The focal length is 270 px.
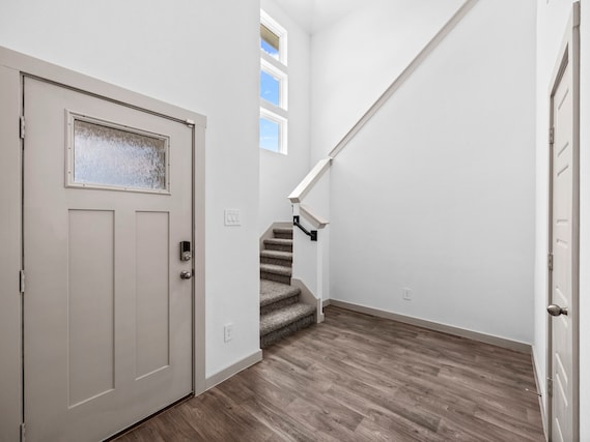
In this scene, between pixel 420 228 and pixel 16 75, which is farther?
pixel 420 228

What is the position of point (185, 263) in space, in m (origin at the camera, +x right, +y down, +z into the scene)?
(-0.77, 0.30, 1.87)

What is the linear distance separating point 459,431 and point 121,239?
229 centimetres

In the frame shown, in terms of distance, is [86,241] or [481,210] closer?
[86,241]

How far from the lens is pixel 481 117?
2937 millimetres

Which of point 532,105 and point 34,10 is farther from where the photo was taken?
point 532,105

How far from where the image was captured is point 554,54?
153cm

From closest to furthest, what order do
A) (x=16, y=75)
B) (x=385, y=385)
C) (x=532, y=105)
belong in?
(x=16, y=75) < (x=385, y=385) < (x=532, y=105)

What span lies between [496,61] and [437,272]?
2.26 m

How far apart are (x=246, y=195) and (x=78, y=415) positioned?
1.73 metres

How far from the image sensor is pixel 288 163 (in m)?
5.06

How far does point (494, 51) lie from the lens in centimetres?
290

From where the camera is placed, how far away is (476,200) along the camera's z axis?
2954 mm

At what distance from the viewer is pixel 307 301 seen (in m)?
3.35

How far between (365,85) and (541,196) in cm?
347

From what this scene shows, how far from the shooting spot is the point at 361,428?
166 centimetres

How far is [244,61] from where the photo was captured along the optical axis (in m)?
2.29

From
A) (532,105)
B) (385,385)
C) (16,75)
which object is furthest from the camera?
(532,105)

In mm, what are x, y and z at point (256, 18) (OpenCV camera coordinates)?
(-346, -1789, 2395)

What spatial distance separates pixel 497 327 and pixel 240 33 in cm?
364

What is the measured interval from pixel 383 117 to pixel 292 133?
6.47 feet

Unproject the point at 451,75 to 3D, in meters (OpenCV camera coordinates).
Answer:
(1.72, -1.62, 3.13)

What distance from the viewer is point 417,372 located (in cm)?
229
